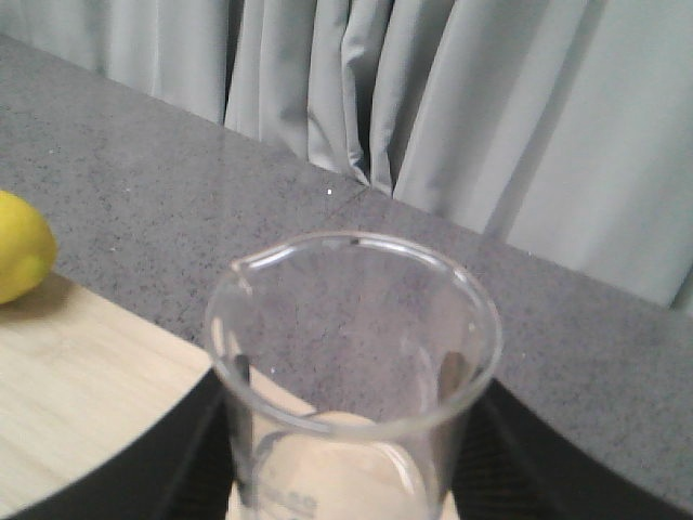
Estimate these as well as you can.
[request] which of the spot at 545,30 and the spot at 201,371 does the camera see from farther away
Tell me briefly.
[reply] Looks like the spot at 545,30.
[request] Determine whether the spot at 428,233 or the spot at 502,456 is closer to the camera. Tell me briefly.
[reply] The spot at 502,456 is the nearer one.
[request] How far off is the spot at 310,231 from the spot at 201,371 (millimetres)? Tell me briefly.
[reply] Looks like 211 mm.
